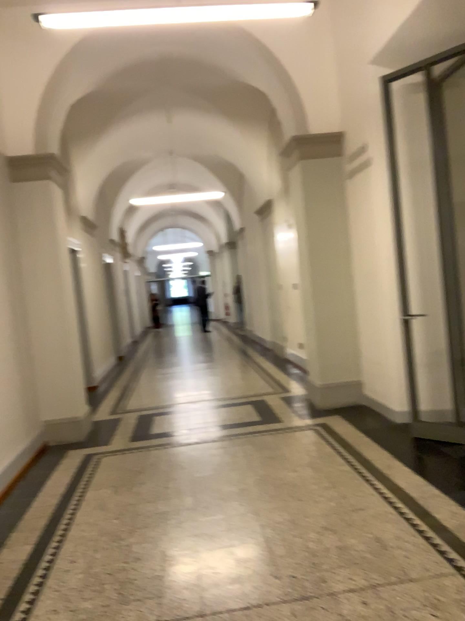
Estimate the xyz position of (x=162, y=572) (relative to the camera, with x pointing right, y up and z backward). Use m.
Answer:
(-0.37, -1.38, -2.74)

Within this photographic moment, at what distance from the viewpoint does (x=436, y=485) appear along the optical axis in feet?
11.5

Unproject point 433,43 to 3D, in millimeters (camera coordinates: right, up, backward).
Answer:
(1544, 2042, -4031)

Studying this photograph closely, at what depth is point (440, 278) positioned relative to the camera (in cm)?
464

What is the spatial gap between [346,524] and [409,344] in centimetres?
204

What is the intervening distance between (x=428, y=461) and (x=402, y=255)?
172 cm

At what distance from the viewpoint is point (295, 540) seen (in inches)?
115

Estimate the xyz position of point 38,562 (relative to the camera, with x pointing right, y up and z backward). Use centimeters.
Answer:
(-111, -145, -298)

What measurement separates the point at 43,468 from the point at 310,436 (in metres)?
2.42

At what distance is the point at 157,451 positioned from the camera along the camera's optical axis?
16.0ft

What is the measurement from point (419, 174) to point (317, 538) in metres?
3.27

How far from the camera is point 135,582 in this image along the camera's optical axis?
2674 mm

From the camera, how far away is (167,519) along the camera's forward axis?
339cm

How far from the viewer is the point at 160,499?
3.73 meters

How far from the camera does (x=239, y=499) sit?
3.59 metres

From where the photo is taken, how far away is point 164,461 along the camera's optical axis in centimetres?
460
